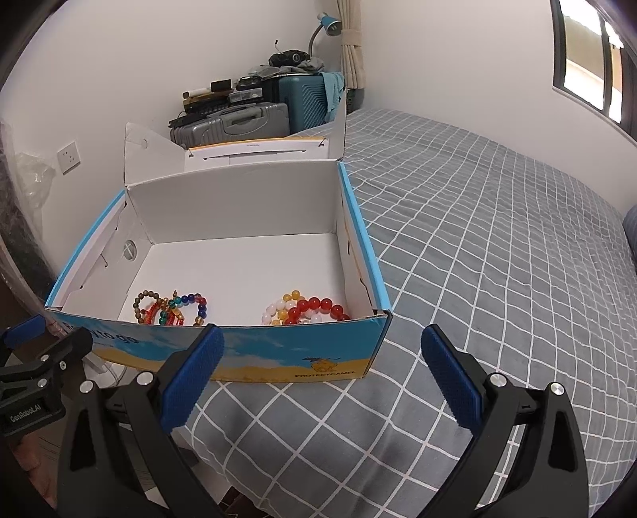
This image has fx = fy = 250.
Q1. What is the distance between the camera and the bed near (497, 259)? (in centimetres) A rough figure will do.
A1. 34 cm from the camera.

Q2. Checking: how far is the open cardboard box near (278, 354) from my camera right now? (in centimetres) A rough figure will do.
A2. I'd estimate 16 cm.

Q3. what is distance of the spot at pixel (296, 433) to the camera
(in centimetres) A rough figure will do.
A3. It's about 17 cm away.

